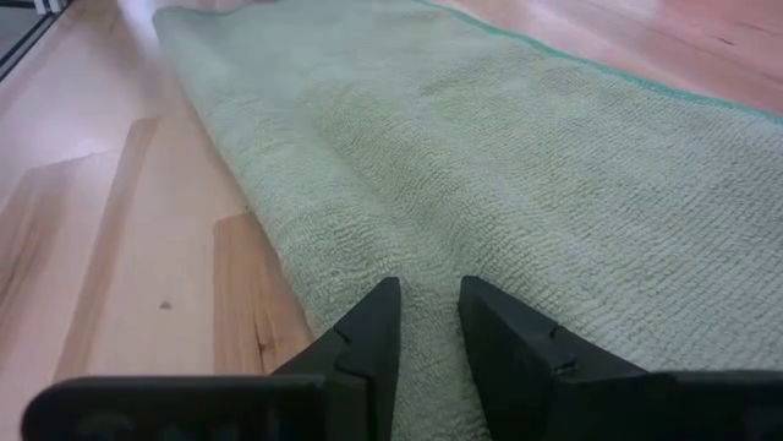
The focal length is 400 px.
In the wrist view, how should the gripper be shifted to sit in line with the green towel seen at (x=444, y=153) in metres? No need to be exact.

right: 0.01 and up: 0.03

how far is the green towel in front of gripper along the direction its pointing
In metres, please. No need to be exact. Digits only.

0.06

